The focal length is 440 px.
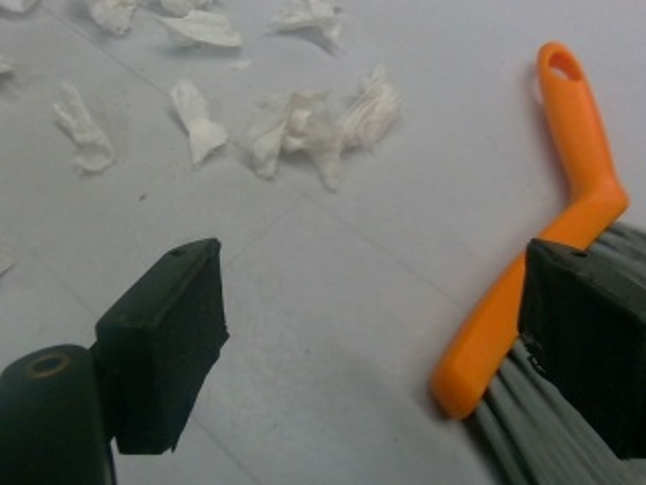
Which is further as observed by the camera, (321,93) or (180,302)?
(321,93)

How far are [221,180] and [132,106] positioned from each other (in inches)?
2.58

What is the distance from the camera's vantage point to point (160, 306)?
0.235 feet

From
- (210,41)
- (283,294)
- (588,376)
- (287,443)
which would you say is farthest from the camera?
(210,41)

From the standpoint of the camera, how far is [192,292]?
3.22 inches

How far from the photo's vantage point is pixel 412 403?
14.9 cm

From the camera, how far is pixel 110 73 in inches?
8.87

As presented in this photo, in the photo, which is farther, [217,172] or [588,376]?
[217,172]

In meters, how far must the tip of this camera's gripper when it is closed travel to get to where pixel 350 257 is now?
0.06

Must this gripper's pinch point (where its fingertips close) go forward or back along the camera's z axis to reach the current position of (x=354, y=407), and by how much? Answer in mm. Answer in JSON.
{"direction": "forward", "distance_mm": 35}

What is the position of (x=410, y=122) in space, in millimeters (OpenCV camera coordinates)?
(44, -60, 216)

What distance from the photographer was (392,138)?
8.29 inches

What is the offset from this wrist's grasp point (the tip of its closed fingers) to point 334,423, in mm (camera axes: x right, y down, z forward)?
(-8, 53, 32)

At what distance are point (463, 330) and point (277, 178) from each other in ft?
0.33

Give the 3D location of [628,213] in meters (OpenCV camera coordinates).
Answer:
(0.138, -0.013, 0.194)

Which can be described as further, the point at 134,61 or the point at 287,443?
the point at 134,61

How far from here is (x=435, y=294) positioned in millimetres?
170

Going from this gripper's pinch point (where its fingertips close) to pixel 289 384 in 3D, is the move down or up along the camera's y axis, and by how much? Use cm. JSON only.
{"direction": "down", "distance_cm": 4.2}

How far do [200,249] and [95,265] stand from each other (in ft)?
0.33

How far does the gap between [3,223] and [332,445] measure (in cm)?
15.5

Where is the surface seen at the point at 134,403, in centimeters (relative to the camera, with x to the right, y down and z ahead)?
(-2.9, 2.5, 6.8)

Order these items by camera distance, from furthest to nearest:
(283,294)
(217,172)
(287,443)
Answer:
(217,172) → (283,294) → (287,443)

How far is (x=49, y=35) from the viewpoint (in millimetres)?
239

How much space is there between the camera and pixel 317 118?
192 mm

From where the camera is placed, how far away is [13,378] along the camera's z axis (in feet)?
0.20

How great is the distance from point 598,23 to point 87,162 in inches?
11.95

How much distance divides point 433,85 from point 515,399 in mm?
160
